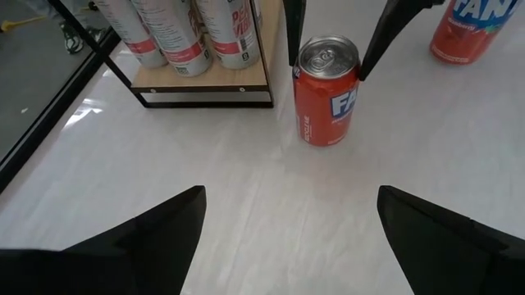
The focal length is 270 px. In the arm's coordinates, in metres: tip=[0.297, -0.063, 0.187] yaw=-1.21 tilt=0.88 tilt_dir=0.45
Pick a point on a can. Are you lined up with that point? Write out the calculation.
Can: at (325, 72)
Spot straight below the gripper: (295, 260)
Gap right in the image ≈ 0.035 m
Gap up in the image ≈ 0.132 m
Image right, in the arm's axes = (cos(yaw), sin(yaw)) = (cos(-1.21), sin(-1.21)) = (0.353, -0.936)
Image up, in the arm's axes = (-sin(yaw), cos(yaw)) = (0.936, 0.353)
Move = gap right · image right + gap up · image up = 0.035 · (0.353, -0.936) + 0.132 · (0.936, 0.353) = (0.136, 0.014) m
Target = tip + move = (0.297, -0.063) + (0.136, 0.014) = (0.433, -0.049) m
Length of the move = √(0.136² + 0.014²) = 0.137 m
Lined up (within 0.02 m)? 0.137 ≥ 0.02, so no
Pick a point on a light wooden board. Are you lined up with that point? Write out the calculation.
Light wooden board: at (159, 79)
Spot straight below the gripper: (295, 260)
Gap right in the image ≈ -0.172 m
Gap up in the image ≈ 0.227 m
Image right, in the arm's axes = (cos(yaw), sin(yaw)) = (cos(-1.21), sin(-1.21)) = (0.353, -0.936)
Image up, in the arm's axes = (-sin(yaw), cos(yaw)) = (0.936, 0.353)
Move = gap right · image right + gap up · image up = -0.172 · (0.353, -0.936) + 0.227 · (0.936, 0.353) = (0.152, 0.241) m
Target = tip + move = (0.297, -0.063) + (0.152, 0.241) = (0.449, 0.178) m
Length of the move = √(0.152² + 0.241²) = 0.285 m
Lined up (within 0.02 m)? 0.285 ≥ 0.02, so no
